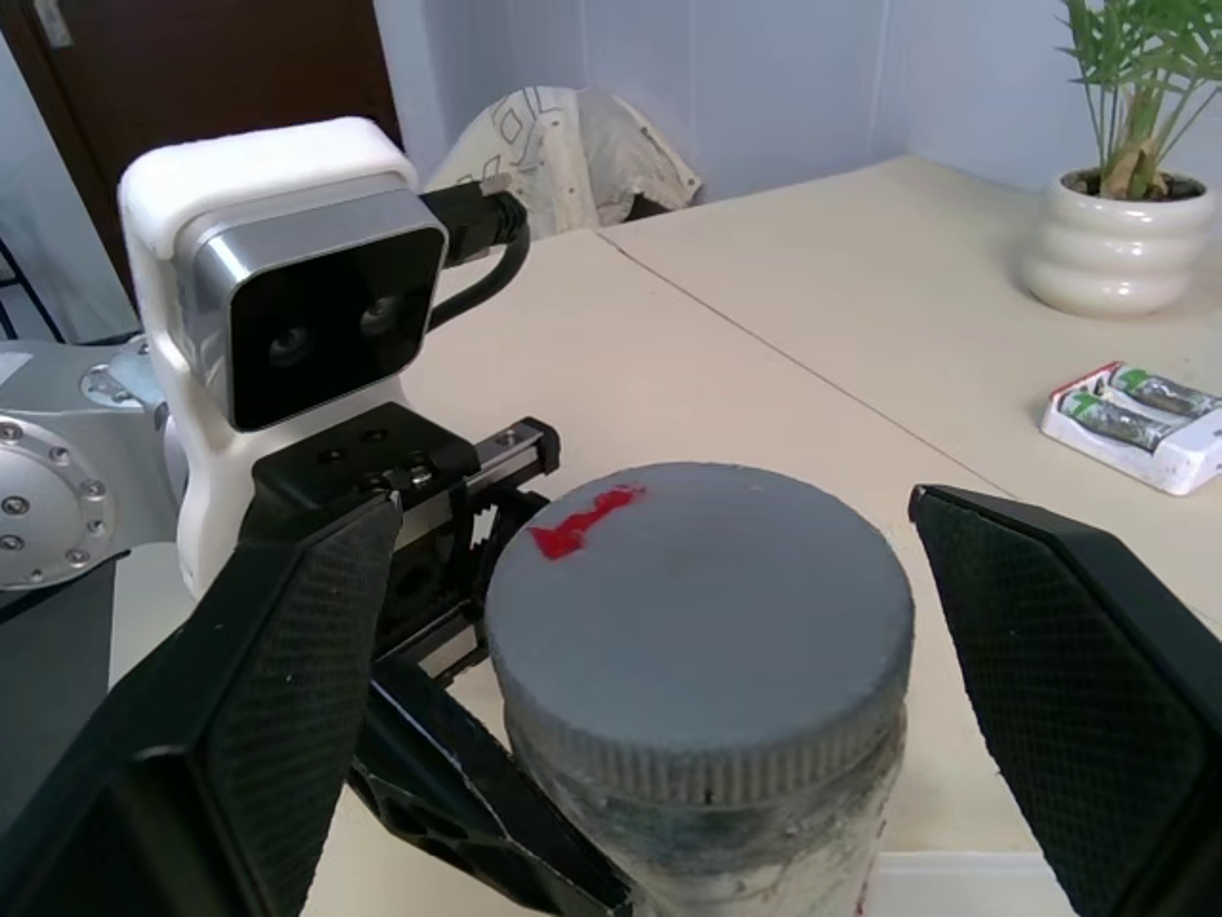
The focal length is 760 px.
From this vantage point, how far off is the grey ribbed lid at (699, 591)? A rough figure will do. -> 9 cm, roughly.
Would the grey ribbed lid at (699, 591) go between two walls 10 cm apart? (yes/no) -> Yes.
